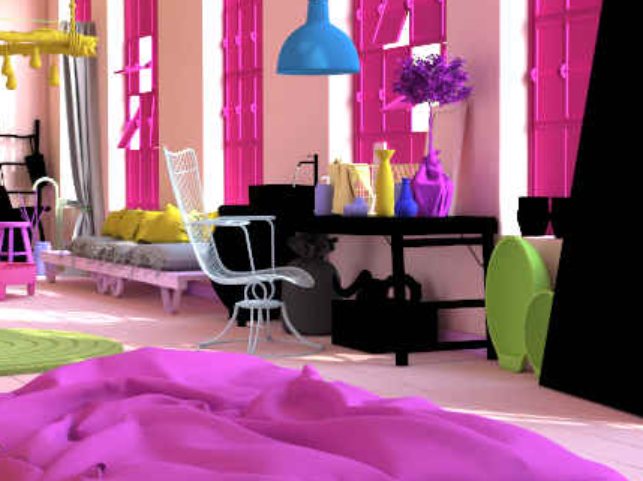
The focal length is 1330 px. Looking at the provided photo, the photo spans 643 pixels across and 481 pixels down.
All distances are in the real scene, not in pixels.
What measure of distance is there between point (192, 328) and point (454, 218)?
7.87ft

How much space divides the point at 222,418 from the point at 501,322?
4187 mm

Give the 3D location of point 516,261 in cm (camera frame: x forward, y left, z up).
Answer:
(739, -105, -11)

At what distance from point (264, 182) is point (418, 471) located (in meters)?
7.40

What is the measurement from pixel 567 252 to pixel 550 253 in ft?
1.90

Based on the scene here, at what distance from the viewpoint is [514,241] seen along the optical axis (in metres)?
7.28

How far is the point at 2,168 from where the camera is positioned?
51.1 ft

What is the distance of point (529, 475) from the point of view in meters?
3.32

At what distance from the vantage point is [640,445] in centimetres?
529

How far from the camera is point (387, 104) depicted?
9.19 meters

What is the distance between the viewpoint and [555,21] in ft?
24.8

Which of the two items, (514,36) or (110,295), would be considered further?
(110,295)

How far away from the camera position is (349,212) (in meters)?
8.09

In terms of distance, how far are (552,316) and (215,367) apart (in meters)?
2.80

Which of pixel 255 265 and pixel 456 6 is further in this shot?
pixel 255 265

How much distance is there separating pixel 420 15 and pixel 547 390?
3122mm

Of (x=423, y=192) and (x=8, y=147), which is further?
(x=8, y=147)

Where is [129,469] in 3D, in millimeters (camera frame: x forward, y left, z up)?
(2852, 414, -496)

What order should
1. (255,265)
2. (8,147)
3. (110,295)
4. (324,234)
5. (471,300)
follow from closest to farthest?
(471,300) → (324,234) → (255,265) → (110,295) → (8,147)

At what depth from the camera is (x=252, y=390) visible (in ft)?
13.0

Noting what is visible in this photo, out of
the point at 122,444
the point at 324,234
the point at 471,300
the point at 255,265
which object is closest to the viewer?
the point at 122,444

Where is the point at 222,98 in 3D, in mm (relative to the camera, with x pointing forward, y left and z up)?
(11612, 869, 1248)

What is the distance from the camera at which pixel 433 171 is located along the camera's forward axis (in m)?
7.68
